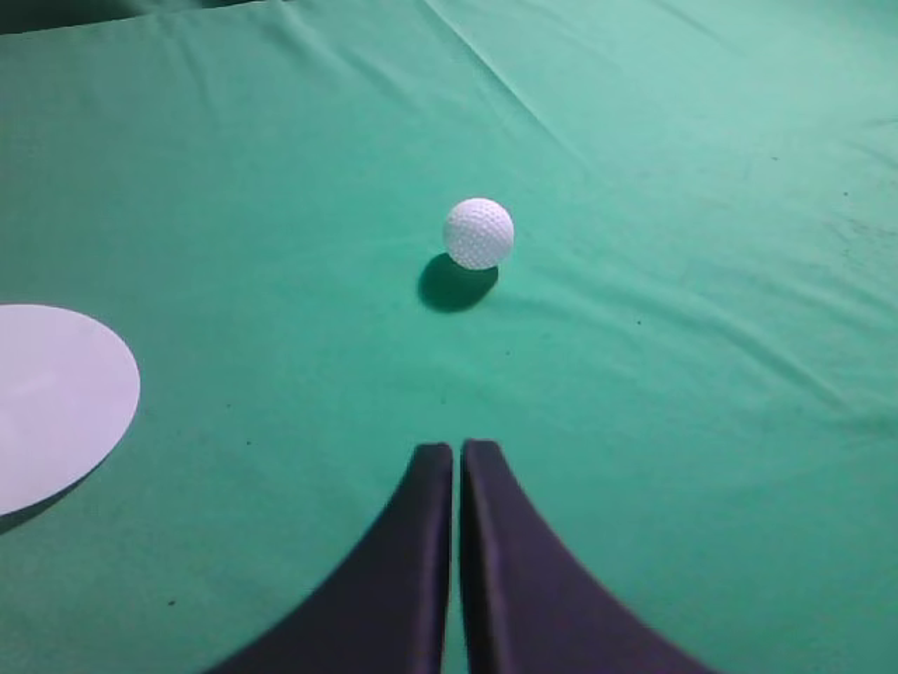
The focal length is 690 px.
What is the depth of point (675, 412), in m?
0.334
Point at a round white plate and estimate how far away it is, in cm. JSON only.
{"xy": [70, 378], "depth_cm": 32.5}
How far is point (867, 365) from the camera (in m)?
0.361
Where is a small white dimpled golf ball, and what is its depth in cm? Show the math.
Pixel: (479, 232)
Edge pixels: (478, 198), (478, 268)
Size in the image = 268 − 198 = 70 px
Real size ≈ 3.8 cm
Depth = focal length × real size ÷ size in the image = 690 × 3.8 ÷ 70 = 37.5 cm
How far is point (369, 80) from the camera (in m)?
0.544
